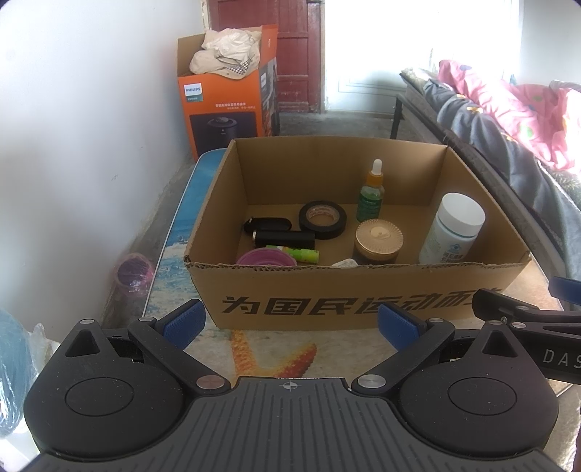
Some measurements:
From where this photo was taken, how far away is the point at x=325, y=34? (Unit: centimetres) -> About 144.9 cm
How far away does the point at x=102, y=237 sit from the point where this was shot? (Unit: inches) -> About 30.8 in
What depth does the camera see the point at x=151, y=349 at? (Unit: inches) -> About 2.8 in
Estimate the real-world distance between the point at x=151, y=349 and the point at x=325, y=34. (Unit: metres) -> About 1.997 m
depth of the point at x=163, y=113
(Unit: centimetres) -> About 112.4 cm
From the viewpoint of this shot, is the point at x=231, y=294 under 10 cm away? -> No
